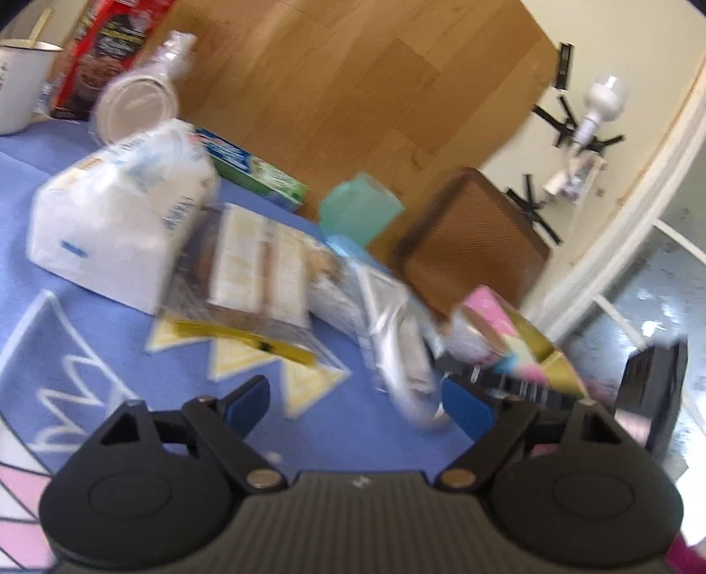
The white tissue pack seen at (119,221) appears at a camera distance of 11.1 centimetres.
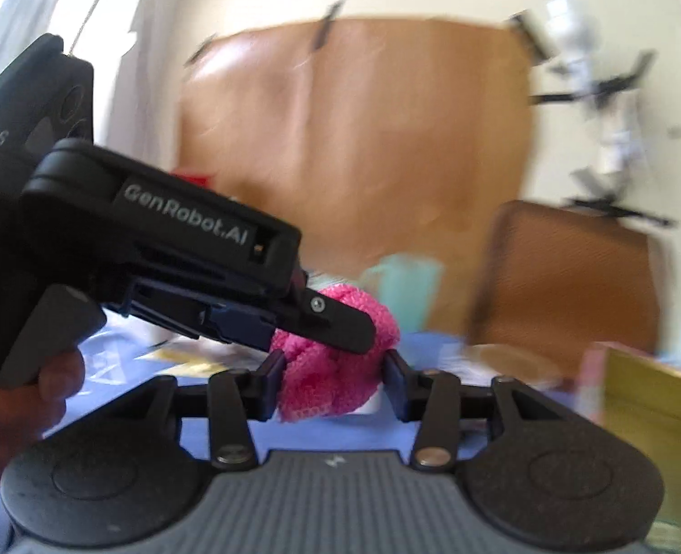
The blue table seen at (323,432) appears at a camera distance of 24.1 centimetres.
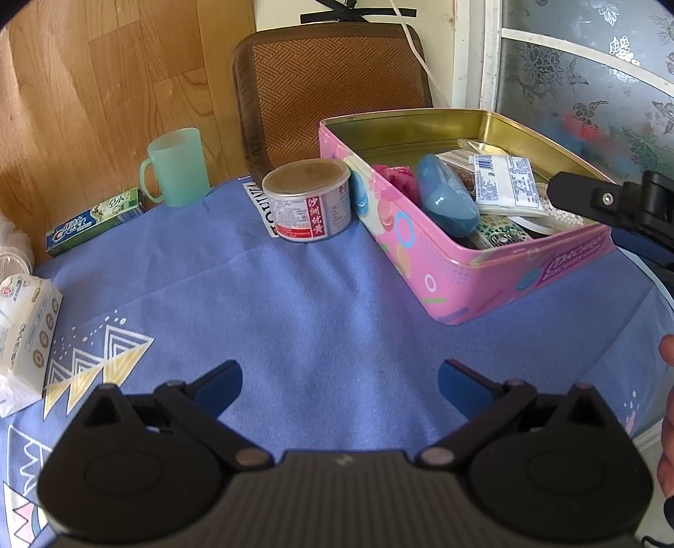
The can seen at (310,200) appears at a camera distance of 26.5 centimetres.
